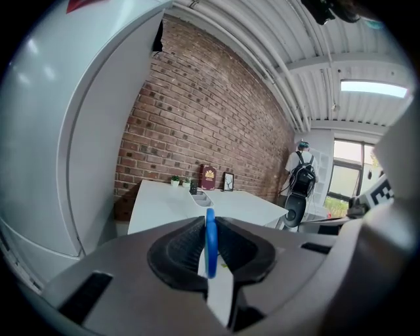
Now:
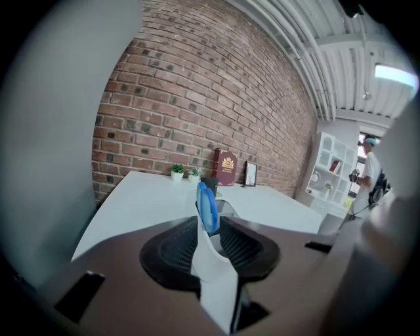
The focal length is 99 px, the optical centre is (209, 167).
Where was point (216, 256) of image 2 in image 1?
[197, 204]
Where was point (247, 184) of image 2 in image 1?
[225, 189]
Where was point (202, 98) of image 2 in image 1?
[191, 130]
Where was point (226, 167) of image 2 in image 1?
[208, 176]
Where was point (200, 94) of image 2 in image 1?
[190, 127]
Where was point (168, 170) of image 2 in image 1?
[169, 179]
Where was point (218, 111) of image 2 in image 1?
[202, 139]
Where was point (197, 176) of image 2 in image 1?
[189, 183]
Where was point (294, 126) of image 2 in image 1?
[267, 141]
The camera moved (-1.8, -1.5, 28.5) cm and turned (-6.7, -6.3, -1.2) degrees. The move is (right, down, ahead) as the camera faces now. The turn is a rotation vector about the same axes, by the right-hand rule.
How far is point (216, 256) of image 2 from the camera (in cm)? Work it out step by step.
Same point in image 1: (197, 204)
Lens distortion: too large to triangulate
Estimated depth ~ 10.9 cm
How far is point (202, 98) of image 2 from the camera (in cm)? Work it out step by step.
Same point in image 1: (191, 130)
Lens distortion: too large to triangulate
Estimated depth ~ 50.5 cm
